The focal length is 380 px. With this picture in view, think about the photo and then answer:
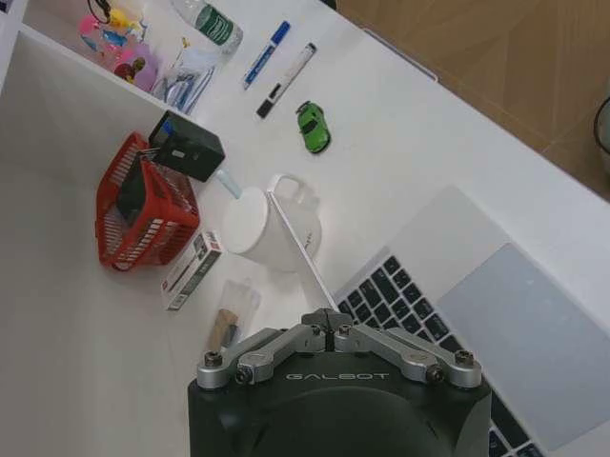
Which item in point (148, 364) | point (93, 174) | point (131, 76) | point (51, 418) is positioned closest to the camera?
point (51, 418)

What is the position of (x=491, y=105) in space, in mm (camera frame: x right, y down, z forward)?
(591, -415, 1197)

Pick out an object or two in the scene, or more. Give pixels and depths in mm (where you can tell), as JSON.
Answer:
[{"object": "laptop lid", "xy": [302, 249]}, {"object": "black box", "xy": [186, 145], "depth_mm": 677}]

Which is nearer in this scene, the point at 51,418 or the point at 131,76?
the point at 51,418

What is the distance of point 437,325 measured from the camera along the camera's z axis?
34.9 cm

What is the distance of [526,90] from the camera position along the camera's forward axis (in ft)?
3.751

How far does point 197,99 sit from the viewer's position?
89.2cm

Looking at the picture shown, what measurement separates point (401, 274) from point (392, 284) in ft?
0.046

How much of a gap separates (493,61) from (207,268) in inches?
46.44

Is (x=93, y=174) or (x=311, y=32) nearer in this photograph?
(x=311, y=32)

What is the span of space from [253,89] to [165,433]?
60.4 cm

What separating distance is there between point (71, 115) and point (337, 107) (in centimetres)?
52.6

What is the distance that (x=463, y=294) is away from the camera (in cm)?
34.2

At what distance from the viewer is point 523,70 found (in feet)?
3.843

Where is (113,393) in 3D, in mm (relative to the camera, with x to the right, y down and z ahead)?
(-269, 223, 523)

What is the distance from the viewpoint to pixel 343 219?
469mm

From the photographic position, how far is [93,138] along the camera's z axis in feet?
2.488

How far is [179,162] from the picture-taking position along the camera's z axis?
2.295 feet
